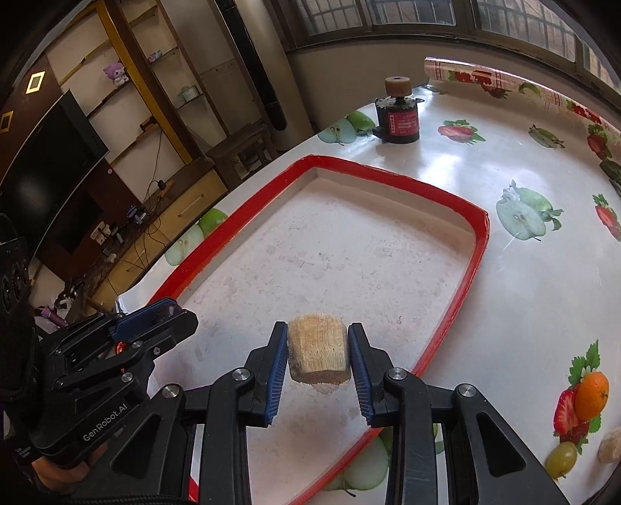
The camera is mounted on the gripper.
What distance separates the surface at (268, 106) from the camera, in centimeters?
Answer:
151.4cm
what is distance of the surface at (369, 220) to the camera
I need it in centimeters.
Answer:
21.2cm
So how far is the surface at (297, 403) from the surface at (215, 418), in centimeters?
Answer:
10.2cm
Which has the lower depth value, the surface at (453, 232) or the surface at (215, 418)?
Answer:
The surface at (215, 418)
